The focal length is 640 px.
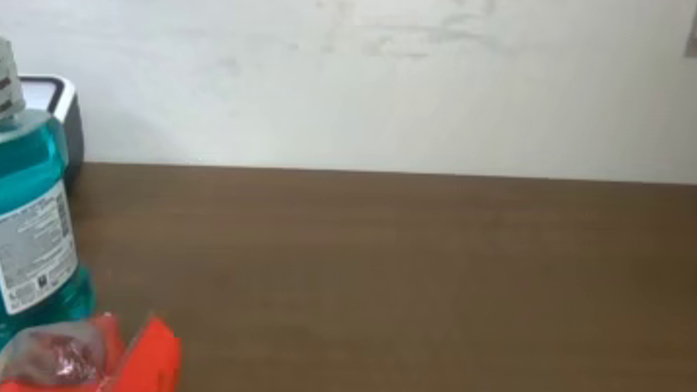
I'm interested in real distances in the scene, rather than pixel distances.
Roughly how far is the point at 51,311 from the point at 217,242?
15.7 centimetres

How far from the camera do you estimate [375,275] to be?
0.457m

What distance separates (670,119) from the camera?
61.0 cm

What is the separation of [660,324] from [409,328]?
172mm

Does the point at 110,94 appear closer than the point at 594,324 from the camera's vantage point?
No

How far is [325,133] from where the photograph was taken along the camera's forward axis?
0.616 meters

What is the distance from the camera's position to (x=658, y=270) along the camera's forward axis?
1.576 ft

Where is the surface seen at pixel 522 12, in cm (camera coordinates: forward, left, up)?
(56.8, -15.3, 16.0)

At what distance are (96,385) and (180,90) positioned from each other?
1.195ft

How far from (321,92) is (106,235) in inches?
9.07

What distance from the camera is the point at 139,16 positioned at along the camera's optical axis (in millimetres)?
568

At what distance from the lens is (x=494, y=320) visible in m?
0.412

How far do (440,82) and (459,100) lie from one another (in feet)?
0.084

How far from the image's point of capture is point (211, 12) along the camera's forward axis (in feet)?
1.862

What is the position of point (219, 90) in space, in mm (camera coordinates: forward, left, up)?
(597, 119, 96)

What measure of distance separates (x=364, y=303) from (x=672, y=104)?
0.381m

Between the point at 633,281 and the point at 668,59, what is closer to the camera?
the point at 633,281

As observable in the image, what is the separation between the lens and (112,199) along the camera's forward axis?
55.1 centimetres

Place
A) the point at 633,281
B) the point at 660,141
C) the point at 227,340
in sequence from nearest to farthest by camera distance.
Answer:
the point at 227,340 → the point at 633,281 → the point at 660,141

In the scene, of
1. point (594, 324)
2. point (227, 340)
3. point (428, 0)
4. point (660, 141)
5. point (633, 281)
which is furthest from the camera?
point (660, 141)

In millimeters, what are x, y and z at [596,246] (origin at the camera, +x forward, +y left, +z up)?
(512, -202, -42)

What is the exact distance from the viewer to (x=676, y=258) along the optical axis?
1.633 feet

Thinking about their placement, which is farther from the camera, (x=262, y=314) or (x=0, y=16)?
(x=0, y=16)
